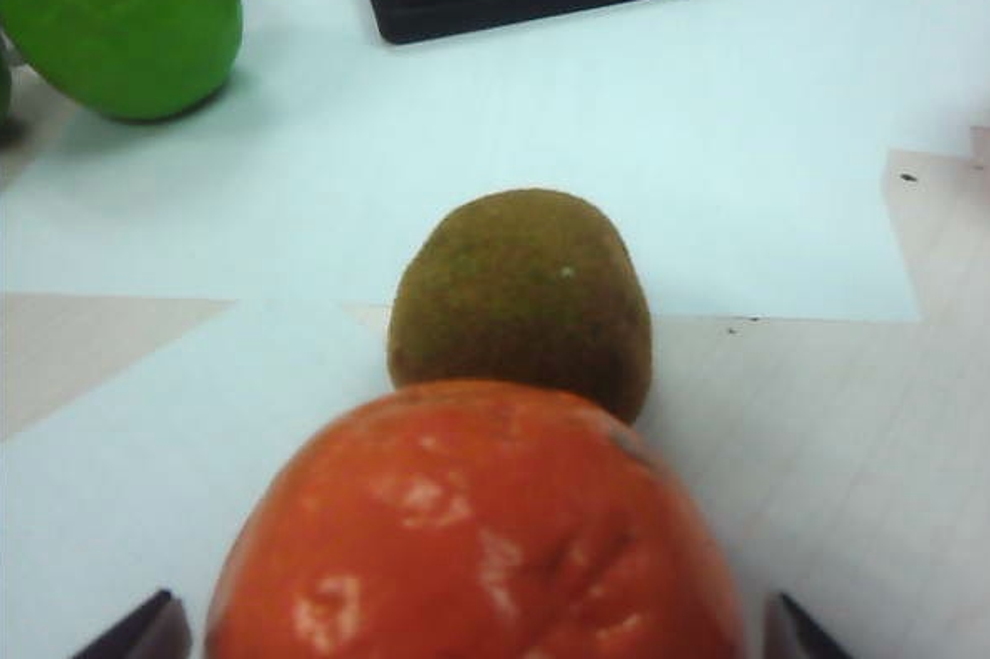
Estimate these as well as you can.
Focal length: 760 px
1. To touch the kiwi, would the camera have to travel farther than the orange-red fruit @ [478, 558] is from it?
yes
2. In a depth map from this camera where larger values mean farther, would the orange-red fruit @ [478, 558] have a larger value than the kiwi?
no
